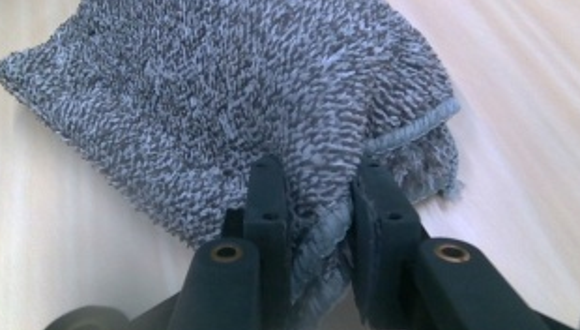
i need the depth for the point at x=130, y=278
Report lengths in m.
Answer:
0.121 m
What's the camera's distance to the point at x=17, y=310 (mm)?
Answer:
119 mm
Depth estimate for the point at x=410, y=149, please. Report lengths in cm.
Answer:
9.7 cm
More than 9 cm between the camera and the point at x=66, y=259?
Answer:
yep
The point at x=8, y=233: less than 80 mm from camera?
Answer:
nope
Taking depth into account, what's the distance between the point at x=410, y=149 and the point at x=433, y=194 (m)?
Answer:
0.016 m
